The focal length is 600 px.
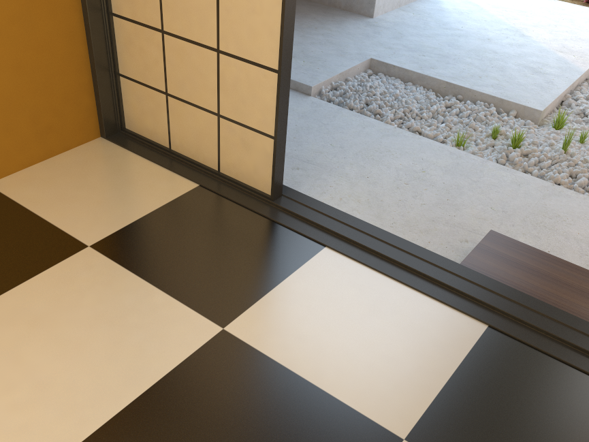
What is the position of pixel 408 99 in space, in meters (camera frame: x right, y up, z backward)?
(0.71, 0.75, -3.88)

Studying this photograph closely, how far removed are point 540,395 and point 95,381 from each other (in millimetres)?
1322

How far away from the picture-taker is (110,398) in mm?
1643

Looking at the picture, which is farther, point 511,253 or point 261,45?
point 511,253

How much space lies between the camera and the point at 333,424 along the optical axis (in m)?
1.63

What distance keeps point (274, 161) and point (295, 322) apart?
74 centimetres

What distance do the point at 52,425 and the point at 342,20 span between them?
13.4 ft

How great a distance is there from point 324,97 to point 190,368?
97.6 inches

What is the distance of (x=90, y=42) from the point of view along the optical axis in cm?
265

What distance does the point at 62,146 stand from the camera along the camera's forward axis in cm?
275

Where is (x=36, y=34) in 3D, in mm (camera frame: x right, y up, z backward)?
(-1027, 737, -2463)

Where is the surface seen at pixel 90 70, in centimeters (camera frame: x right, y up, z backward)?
(-91, 66, -274)

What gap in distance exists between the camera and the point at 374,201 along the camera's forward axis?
2867mm

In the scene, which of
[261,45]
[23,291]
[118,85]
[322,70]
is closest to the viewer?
[23,291]

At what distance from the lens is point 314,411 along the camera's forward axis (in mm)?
1661

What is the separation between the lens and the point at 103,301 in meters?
1.97

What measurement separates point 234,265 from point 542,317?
3.56 ft

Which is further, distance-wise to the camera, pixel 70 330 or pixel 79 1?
pixel 79 1

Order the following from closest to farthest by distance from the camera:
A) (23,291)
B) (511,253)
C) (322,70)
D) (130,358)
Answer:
(130,358), (23,291), (511,253), (322,70)

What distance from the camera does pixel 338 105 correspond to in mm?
3860

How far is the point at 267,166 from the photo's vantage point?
248 centimetres

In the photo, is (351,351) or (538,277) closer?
(351,351)

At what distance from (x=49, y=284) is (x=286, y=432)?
989 millimetres
